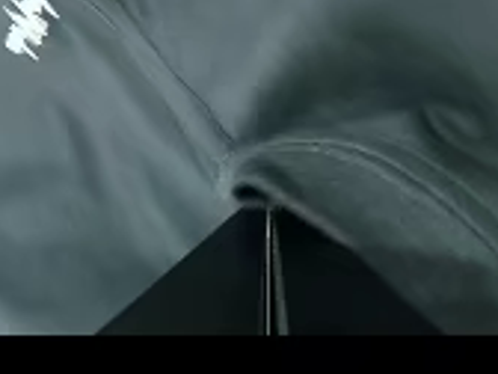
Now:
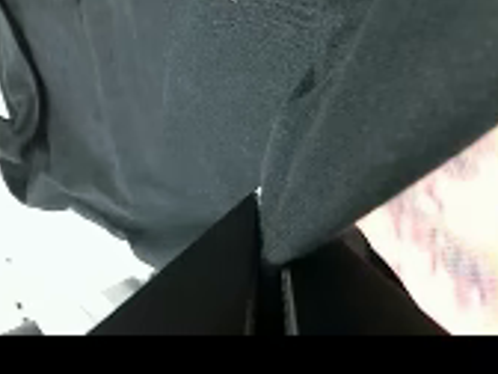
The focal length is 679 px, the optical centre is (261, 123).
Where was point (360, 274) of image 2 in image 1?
on the gripper
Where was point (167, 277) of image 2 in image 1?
on the gripper
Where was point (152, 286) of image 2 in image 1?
on the gripper
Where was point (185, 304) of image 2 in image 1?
on the gripper
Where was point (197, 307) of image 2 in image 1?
on the gripper
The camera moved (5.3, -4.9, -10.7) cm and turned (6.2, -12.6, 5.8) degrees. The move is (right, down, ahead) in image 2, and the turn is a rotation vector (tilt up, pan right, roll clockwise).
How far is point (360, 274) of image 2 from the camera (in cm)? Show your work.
In image 1: it moves with the camera, so can't triangulate
Depth by eye: about 14.8 cm
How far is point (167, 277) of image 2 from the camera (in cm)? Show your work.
In image 1: it moves with the camera, so can't triangulate
Depth by eye: about 13.9 cm
